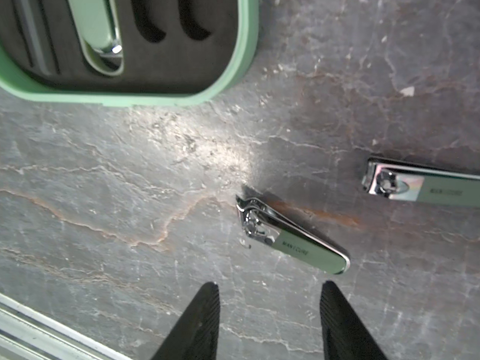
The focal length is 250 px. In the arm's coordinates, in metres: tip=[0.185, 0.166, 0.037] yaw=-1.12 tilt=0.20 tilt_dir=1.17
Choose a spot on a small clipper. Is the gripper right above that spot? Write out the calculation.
Small clipper: pixel (267, 226)
Where the gripper would land: (280, 251)
Offset right in the picture ≈ -0.007 m
Offset up in the picture ≈ 0.013 m
Picture right, in the arm's axes = (cos(yaw), sin(yaw)) = (cos(-1.12), sin(-1.12)) = (0.436, -0.900)
Picture up, in the arm's axes = (-sin(yaw), cos(yaw)) = (0.900, 0.436)
Move = offset right × picture right + offset up × picture up = -0.007 × (0.436, -0.900) + 0.013 × (0.900, 0.436) = (0.009, 0.012) m
Target = tip + move = (0.185, 0.166) + (0.009, 0.012) = (0.194, 0.178) m
Length of the move = √(0.009² + 0.012²) = 0.015 m
Lined up (within 0.02 m)? 0.015 < 0.02, so yes
